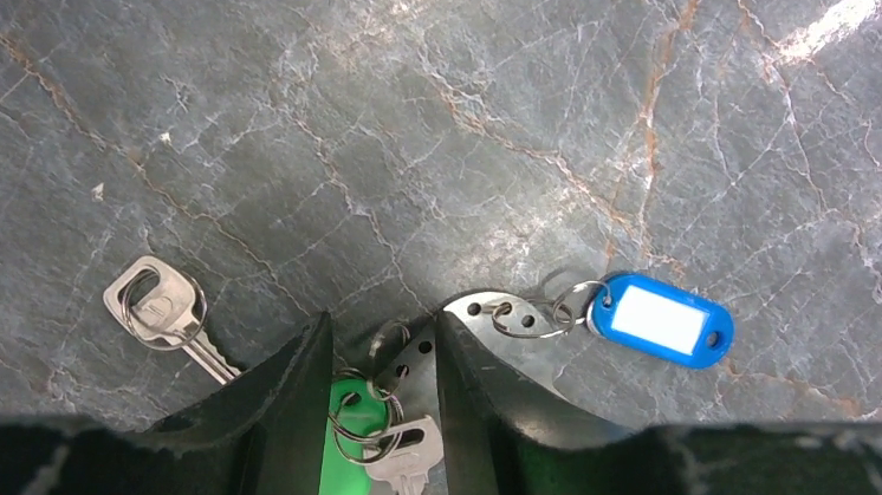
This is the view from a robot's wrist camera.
Prompt: What lateral offset do the fingertips have to make up to be aligned with the key at [403, 468]?
Response: right: 0.007 m

Prompt: Which way is the blue tag at [654, 318], left or right of the gripper jaws?
(A) left
(B) right
Response: (B)

Prompt: Sideways adjustment for the green tag at [344, 486]?
Response: left: 0.012 m

